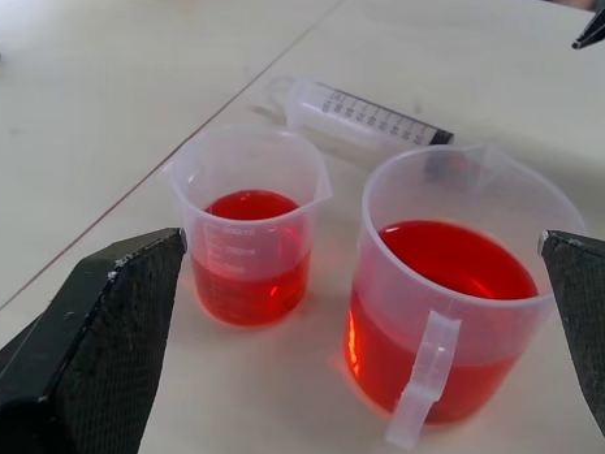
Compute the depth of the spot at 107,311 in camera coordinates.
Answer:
69 mm.
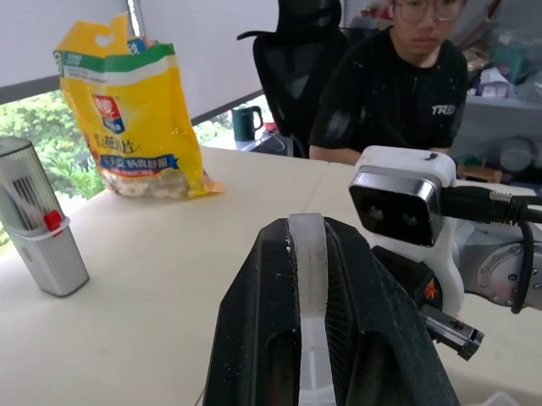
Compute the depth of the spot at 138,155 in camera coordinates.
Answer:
524 mm.
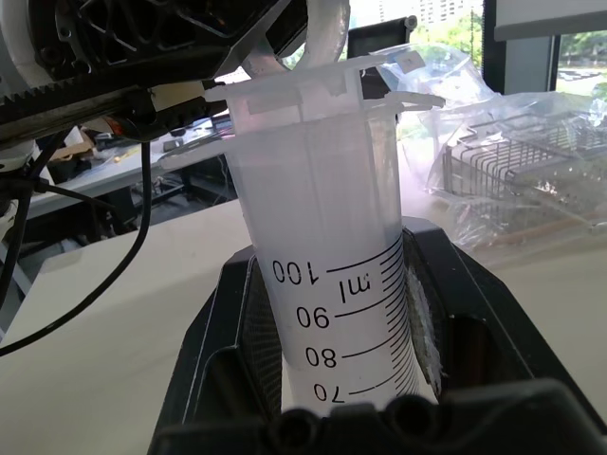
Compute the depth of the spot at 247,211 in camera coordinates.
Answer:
78 mm.
